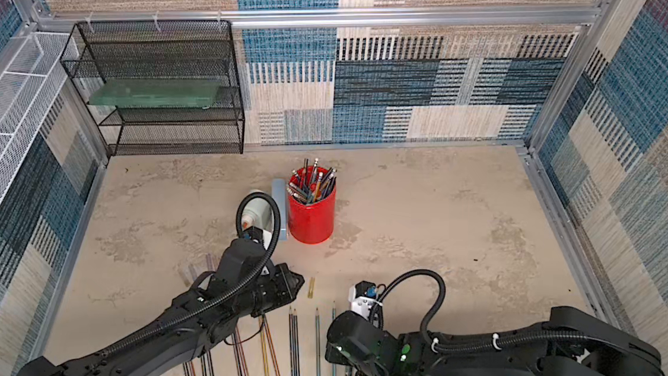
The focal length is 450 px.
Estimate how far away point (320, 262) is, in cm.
101.7
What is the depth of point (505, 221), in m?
1.07
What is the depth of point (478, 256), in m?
1.02
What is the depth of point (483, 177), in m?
1.17
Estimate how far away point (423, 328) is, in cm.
64.4
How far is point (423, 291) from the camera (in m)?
0.96
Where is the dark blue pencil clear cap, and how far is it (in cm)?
(289, 311), 93.4 cm
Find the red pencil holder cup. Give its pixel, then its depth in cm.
(311, 189), 96.0 cm
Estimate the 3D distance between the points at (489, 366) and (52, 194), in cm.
95.5
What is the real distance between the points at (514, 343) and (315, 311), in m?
0.48
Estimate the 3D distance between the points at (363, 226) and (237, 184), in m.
0.34
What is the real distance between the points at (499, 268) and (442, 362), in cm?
48.3
